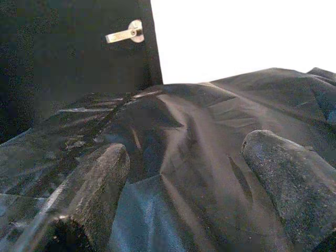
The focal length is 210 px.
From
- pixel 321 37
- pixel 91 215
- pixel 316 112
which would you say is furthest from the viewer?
pixel 321 37

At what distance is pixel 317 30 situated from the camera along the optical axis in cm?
49.9

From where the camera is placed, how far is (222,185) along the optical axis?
156 millimetres

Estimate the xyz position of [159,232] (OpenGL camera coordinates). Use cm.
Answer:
(-0.7, -6.4, -12.6)

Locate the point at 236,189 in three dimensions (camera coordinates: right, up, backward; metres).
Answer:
(0.047, -0.046, -0.152)

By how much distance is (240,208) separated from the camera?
0.458 ft

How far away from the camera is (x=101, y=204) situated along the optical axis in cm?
7.0

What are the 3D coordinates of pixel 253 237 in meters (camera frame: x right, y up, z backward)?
(0.048, -0.065, -0.123)

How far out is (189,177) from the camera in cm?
16.4

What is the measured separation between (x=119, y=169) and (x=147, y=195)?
68mm

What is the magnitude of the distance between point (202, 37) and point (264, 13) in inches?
6.34

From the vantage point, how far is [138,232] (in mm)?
129

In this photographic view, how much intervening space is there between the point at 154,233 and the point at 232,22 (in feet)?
1.820

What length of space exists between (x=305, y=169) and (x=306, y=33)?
0.570 m

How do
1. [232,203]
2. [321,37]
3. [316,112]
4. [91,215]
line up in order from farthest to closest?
[321,37]
[316,112]
[232,203]
[91,215]

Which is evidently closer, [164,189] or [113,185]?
[113,185]

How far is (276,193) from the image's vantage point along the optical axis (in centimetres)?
7.8

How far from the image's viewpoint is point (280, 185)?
7.5cm

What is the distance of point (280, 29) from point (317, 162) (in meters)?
0.556

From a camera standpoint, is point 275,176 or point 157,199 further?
point 157,199

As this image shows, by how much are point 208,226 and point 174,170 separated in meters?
0.052

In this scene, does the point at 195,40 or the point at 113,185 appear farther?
the point at 195,40

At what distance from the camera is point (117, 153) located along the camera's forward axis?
0.291 ft
